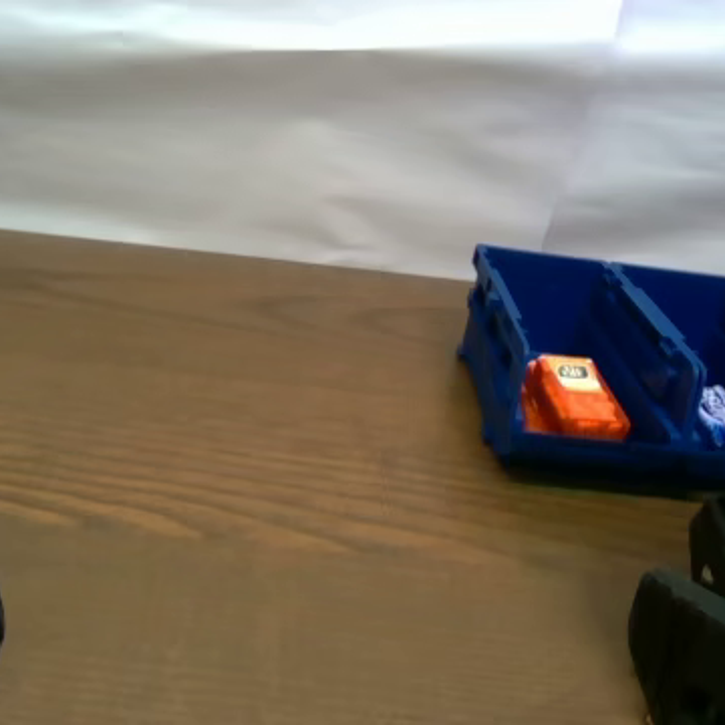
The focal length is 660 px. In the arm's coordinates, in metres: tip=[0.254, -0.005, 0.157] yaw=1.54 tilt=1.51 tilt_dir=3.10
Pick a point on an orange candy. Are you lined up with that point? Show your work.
Orange candy: at (568, 401)
Spot straight below the gripper: below the image
Offset right in the image ≈ 0.151 m
Offset up in the image ≈ 0.256 m
Image right, in the arm's axes = (cos(yaw), sin(yaw)) = (cos(1.54), sin(1.54)) = (0.031, 1.000)
Image up, in the arm's axes = (-sin(yaw), cos(yaw)) = (-1.000, 0.031)
Move = offset right × image right + offset up × image up = 0.151 × (0.031, 1.000) + 0.256 × (-1.000, 0.031) = (-0.251, 0.159) m
Target = tip + move = (0.254, -0.005) + (-0.251, 0.159) = (0.003, 0.154) m
Distance to move = √((-0.251)² + 0.159²) = 0.297 m
Lined up (within 0.02 m)? 0.297 ≥ 0.02, so no
